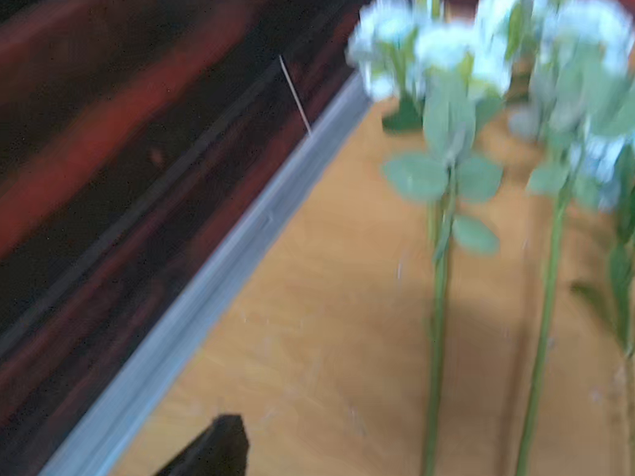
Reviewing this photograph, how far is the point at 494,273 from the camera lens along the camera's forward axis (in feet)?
0.79

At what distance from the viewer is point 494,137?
300 millimetres

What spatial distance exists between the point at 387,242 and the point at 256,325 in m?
0.10

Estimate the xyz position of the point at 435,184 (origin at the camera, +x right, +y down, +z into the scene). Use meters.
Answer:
(0.074, -0.031, 0.248)

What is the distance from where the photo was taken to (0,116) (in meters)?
0.27

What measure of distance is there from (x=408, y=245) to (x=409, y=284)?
0.03 meters

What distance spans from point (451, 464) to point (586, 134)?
7.47 inches

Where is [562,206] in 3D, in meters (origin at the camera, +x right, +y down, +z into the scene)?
(0.151, -0.017, 0.227)

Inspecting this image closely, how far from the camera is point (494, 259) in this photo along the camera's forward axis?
24.6cm

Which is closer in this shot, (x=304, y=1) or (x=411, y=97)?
(x=411, y=97)

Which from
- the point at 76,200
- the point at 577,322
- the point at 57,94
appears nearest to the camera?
the point at 577,322

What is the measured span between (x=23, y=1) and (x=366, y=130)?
0.22m

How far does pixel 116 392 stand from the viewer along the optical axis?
343 mm

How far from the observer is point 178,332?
1.163 feet

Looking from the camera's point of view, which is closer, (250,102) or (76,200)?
(76,200)

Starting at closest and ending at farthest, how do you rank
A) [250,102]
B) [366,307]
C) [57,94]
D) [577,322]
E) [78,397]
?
[577,322]
[366,307]
[57,94]
[78,397]
[250,102]

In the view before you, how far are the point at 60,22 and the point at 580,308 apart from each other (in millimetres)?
338

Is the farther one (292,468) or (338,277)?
(338,277)

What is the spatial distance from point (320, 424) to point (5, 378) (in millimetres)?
190

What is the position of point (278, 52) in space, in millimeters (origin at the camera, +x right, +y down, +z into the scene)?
(-32, -159, 389)

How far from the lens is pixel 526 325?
0.712 feet

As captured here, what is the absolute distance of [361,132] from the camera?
355 millimetres

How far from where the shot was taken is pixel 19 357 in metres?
0.31
